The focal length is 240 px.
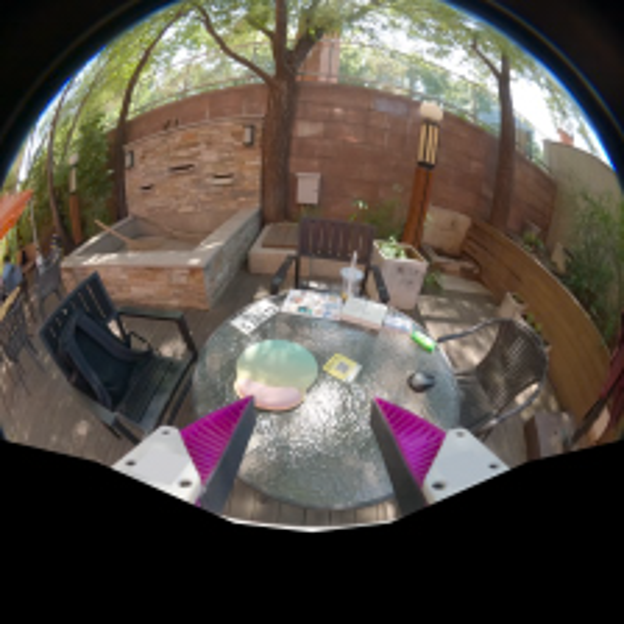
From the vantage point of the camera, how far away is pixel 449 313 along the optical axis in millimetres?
2242

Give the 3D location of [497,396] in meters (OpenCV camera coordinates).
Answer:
(0.948, 0.440, 0.912)

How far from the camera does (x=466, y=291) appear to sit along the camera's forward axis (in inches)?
105.07

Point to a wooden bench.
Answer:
(544,307)

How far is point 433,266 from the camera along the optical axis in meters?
2.96

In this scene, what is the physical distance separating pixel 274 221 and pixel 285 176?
2.224 ft

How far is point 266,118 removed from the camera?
2334 millimetres

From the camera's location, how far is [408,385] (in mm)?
635

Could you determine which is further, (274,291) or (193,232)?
(193,232)

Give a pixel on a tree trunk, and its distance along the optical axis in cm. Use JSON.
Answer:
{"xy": [279, 140], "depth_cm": 258.0}

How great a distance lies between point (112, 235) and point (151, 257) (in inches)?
73.97

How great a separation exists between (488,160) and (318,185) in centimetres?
297.9

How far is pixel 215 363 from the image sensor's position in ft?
2.12

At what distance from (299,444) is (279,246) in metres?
2.32

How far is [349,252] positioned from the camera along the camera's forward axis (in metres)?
1.52

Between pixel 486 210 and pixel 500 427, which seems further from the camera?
pixel 486 210

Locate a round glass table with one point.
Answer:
[313, 441]

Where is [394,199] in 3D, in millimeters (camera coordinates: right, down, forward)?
(1215, -1664, 3210)

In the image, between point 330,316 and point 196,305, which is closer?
point 330,316

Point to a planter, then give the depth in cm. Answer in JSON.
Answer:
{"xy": [399, 271], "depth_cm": 197.0}

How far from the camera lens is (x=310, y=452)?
1.531 feet

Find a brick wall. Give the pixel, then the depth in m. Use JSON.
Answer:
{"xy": [349, 140], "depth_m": 2.795}

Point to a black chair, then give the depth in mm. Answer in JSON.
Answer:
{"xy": [112, 349], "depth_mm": 782}
